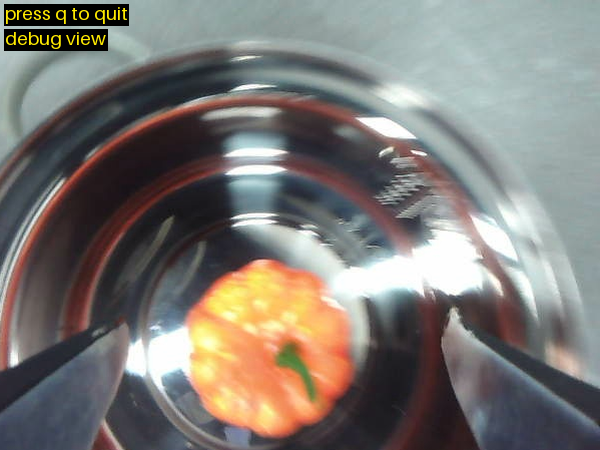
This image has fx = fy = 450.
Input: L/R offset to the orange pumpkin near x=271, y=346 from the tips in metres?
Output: Left 0.006 meters.
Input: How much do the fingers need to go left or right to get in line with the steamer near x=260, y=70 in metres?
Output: Left 0.012 meters.
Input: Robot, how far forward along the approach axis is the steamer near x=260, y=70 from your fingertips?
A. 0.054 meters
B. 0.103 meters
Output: B
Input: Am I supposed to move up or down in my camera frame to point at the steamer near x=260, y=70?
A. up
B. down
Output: A
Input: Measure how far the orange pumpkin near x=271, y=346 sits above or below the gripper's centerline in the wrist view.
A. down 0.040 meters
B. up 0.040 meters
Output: A
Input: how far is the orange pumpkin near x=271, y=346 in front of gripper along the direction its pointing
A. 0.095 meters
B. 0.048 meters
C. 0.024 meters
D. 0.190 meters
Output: B
